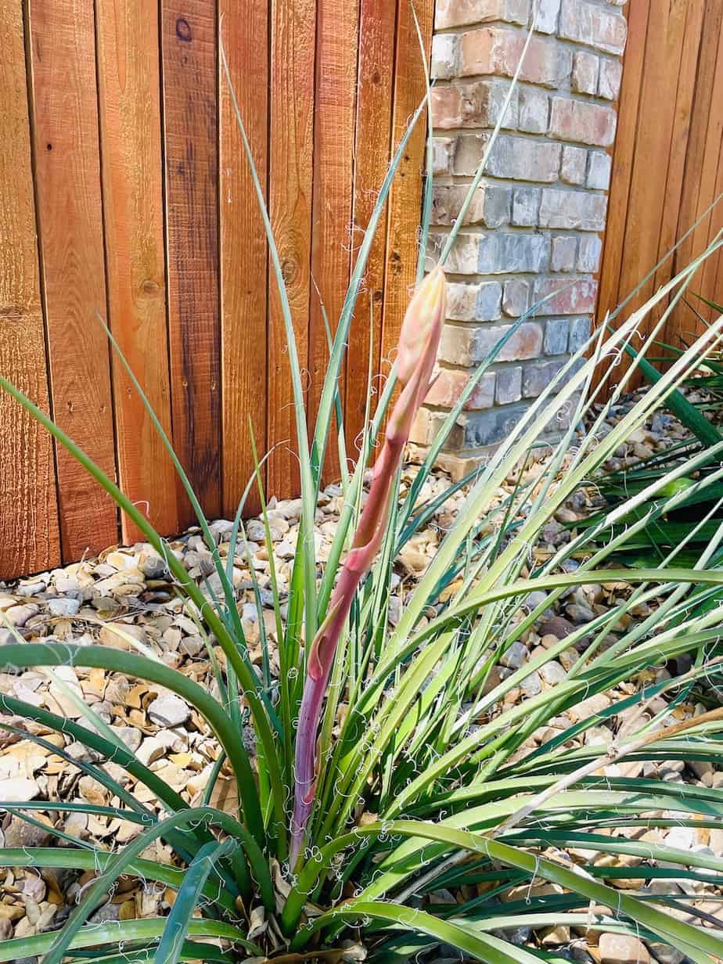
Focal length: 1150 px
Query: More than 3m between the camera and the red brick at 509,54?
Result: No
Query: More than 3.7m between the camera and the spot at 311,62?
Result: No
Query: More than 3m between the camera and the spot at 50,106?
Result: No
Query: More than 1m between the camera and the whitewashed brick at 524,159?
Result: Yes
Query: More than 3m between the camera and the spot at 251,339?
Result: No
